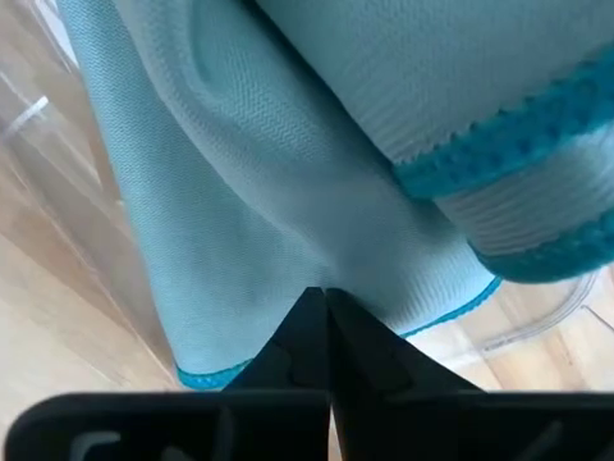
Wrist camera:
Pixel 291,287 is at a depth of 4.8 in.
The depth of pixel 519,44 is 2.4 in.
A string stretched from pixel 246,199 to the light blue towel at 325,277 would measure 1.3 in.
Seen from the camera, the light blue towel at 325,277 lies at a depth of 4.6 in.
